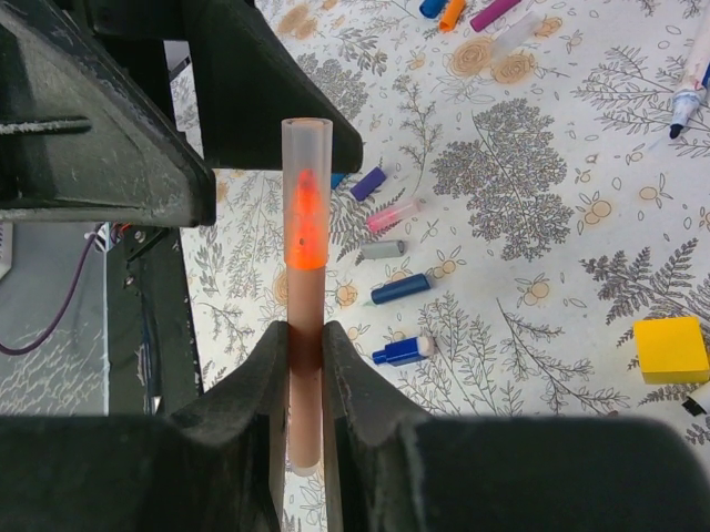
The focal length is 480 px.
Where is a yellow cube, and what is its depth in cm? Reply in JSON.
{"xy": [671, 348], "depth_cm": 21.6}
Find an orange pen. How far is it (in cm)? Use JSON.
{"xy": [305, 132], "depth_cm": 11.8}
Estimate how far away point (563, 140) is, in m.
0.315
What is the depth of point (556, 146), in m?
0.316
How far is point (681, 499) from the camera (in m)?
0.031
